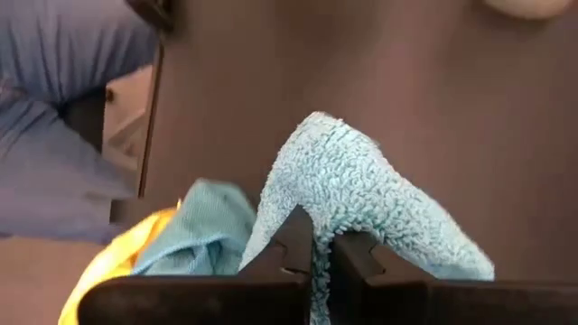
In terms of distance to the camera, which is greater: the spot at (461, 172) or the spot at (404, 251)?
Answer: the spot at (461, 172)
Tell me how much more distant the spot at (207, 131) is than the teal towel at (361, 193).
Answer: around 18.9 centimeters
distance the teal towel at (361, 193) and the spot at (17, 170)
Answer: around 70.4 centimeters
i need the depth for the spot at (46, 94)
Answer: around 63.9 centimeters
